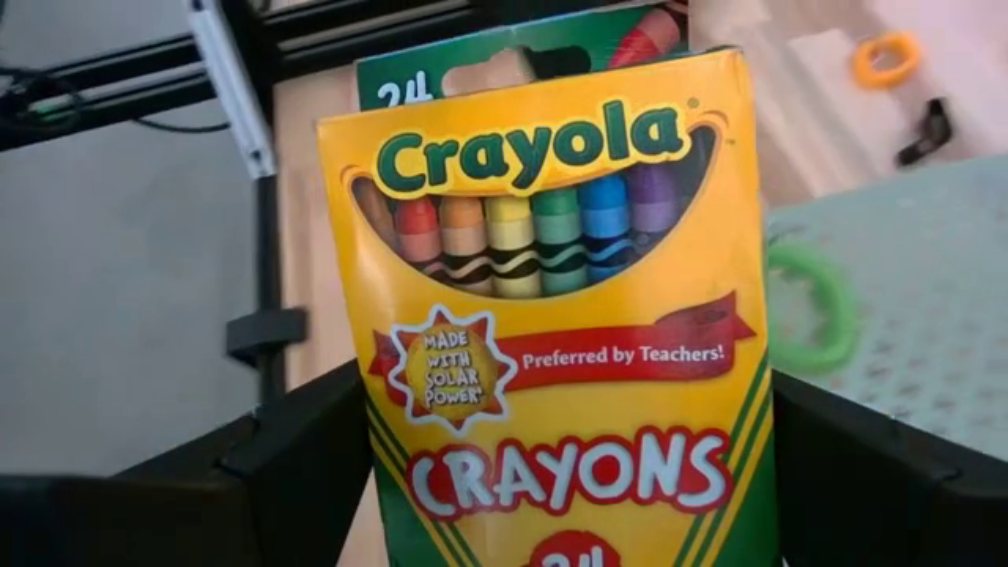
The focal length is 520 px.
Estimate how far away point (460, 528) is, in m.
0.082
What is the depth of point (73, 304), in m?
1.436
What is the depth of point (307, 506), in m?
0.074
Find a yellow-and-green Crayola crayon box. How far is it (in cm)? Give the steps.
Pixel: (550, 315)
Opposite edges: (350, 317), (764, 282)
Size in pixels = sqrt((764 - 350)^2 + (317 - 282)^2) = 415 px
Real size: about 6.5 cm
Depth = focal length * real size / size in pixels = 520 * 6.5 / 415 = 8.1 cm
